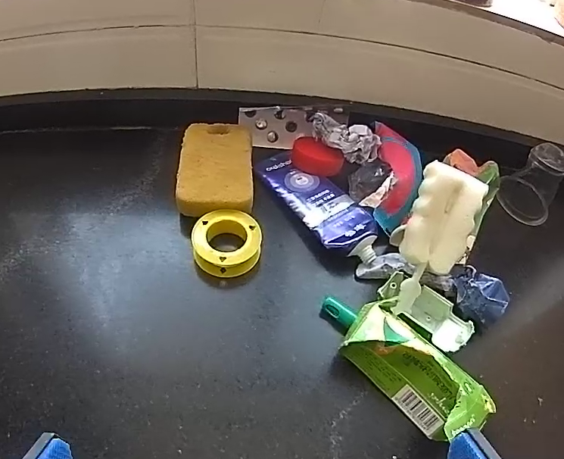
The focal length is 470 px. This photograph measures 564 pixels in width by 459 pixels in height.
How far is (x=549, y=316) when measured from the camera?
373 mm

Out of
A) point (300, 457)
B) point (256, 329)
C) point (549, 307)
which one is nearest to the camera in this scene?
point (300, 457)

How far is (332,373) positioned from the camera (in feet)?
1.060

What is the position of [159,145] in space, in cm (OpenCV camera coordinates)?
(-12.0, -8.6, 45.0)

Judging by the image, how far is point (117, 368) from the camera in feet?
1.012

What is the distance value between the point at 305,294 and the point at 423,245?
0.099 m

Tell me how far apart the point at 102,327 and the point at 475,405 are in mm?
274

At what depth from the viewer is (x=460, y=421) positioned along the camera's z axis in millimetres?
265

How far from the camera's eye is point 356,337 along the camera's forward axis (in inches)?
12.04

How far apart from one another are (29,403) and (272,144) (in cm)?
32.1

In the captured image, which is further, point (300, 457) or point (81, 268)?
point (81, 268)

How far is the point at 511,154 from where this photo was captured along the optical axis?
47.4 centimetres

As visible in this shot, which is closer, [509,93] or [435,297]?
[435,297]

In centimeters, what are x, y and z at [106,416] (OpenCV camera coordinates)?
(-12.1, 12.6, 28.6)

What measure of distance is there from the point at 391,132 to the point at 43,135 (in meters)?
0.361

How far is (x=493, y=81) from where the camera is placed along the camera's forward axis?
42.1cm

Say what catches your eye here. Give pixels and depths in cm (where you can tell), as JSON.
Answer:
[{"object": "yellow plastic ring", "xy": [227, 244]}, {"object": "crumpled green wrapper", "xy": [412, 370], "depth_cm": 30.0}, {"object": "dark blue tube", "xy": [318, 204], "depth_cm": 39.7}, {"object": "white foam block", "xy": [444, 218], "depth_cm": 33.1}, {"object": "black counter", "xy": [118, 389], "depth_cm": 29.8}, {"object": "yellow sponge", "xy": [216, 168], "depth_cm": 39.6}]

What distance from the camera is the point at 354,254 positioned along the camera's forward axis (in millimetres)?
375
